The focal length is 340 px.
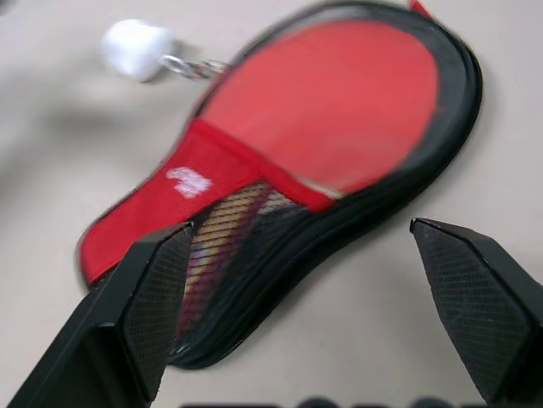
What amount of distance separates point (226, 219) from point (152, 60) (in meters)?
0.20

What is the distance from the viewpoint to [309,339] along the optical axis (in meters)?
0.16

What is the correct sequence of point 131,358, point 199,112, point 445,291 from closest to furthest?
point 131,358, point 445,291, point 199,112

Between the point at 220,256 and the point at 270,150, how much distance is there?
0.251 ft

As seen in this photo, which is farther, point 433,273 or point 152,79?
point 152,79

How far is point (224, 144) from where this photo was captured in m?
0.22

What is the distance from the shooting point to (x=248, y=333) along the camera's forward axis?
16.6 centimetres

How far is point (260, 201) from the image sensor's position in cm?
19.2

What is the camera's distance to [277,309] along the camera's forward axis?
0.17m

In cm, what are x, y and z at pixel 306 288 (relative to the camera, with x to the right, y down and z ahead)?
(2.1, 4.4, 17.5)

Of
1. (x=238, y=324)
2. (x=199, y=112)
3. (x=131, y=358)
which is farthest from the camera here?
(x=199, y=112)

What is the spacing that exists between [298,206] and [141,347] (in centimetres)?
13.0

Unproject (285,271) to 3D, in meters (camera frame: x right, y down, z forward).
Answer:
(0.010, 0.035, 0.172)

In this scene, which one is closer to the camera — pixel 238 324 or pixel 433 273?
pixel 433 273

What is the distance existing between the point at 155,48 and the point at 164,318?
295 millimetres

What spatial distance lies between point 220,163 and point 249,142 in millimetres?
26

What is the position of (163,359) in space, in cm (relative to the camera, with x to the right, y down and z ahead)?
(-2.4, 3.6, 7.6)

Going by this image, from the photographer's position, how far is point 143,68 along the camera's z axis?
0.31m

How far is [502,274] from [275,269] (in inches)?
4.56

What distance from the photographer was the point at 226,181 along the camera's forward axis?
0.667ft

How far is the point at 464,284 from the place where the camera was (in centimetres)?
7.7

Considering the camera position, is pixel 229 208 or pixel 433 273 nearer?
pixel 433 273

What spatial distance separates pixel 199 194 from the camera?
0.660ft
